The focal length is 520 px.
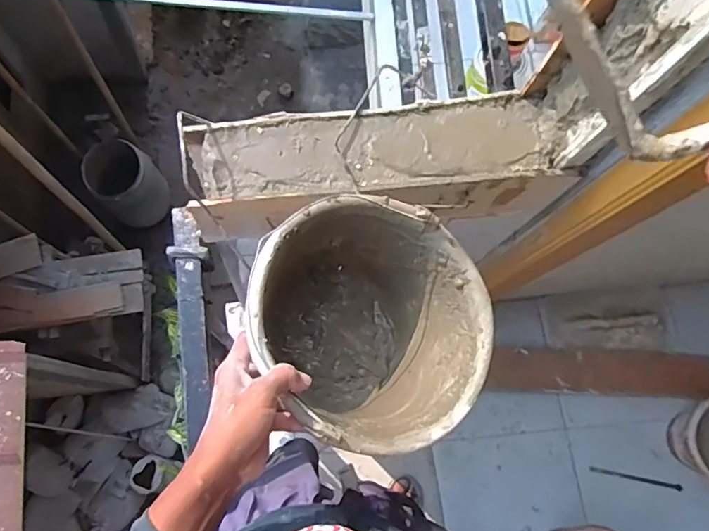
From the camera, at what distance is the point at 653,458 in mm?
1634

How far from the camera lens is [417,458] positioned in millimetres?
1509

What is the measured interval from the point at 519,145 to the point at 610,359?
1.17m

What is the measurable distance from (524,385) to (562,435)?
17.5cm

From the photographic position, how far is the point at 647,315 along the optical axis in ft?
5.75

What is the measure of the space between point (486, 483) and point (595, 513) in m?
0.31

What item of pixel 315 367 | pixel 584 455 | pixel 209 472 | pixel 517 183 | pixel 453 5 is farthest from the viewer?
pixel 584 455

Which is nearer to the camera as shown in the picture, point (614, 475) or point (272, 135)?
point (272, 135)

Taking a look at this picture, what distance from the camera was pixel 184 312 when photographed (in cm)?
72.7

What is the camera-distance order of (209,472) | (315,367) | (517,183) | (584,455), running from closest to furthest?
(209,472) < (315,367) < (517,183) < (584,455)

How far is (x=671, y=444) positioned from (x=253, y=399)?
1.58m

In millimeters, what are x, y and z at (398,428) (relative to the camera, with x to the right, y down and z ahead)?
(41, 166, 538)

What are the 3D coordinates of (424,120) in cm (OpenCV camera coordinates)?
(8.3, -18.3, 69.2)

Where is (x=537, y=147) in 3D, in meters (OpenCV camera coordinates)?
(0.220, -0.146, 0.702)

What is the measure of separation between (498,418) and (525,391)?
11.7 cm

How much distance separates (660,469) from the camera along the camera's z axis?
1.63 meters

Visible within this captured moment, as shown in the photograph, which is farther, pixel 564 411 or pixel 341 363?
pixel 564 411

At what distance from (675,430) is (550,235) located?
1.14 metres

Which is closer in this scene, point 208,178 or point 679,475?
point 208,178

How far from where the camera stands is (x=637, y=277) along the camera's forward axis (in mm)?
1690

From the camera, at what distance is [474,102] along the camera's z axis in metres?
0.71

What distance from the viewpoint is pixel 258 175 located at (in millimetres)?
652

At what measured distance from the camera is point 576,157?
0.68 metres
